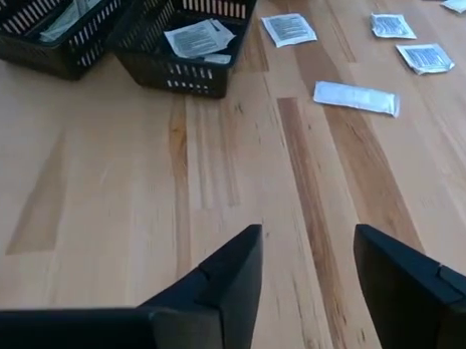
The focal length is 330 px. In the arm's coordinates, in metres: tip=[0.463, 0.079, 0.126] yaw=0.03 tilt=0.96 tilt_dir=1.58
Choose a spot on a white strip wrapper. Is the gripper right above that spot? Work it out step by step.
White strip wrapper: pixel (355, 96)
Where the gripper would land: (292, 318)
Gap right in the picture ≈ 0.067 m
Gap up in the picture ≈ 0.214 m
Picture right, in the arm's axes = (cos(yaw), sin(yaw)) = (cos(0.03), sin(0.03)) = (1.000, 0.030)
Picture up, in the arm's axes = (-sin(yaw), cos(yaw)) = (-0.030, 1.000)
Move = gap right × picture right + gap up × picture up = 0.067 × (1.000, 0.030) + 0.214 × (-0.030, 1.000) = (0.061, 0.216) m
New position = tip + move = (0.463, 0.079) + (0.061, 0.216) = (0.524, 0.295) m
Distance to move = √(0.061² + 0.216²) = 0.224 m
Lined up (within 0.02 m)? 0.224 ≥ 0.02, so no
